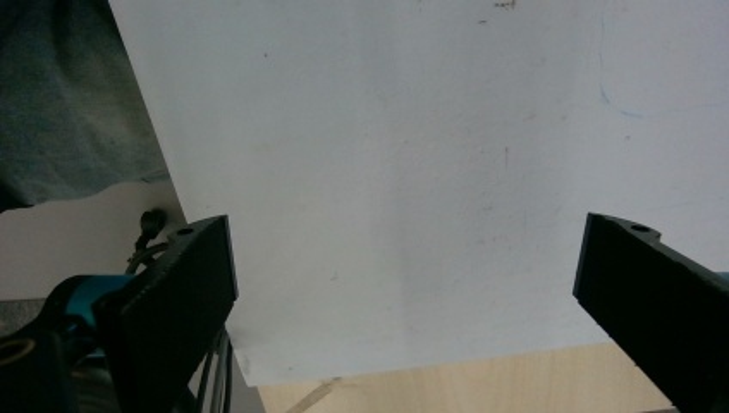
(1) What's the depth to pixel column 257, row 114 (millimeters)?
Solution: about 250 millimeters
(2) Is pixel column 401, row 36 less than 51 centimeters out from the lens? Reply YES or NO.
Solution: YES
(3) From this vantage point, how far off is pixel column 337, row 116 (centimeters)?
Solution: about 25.0 centimeters
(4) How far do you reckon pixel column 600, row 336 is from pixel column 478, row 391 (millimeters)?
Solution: about 119 millimeters
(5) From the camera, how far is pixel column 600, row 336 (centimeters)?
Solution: about 31.5 centimeters
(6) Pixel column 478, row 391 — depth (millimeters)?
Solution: about 353 millimeters
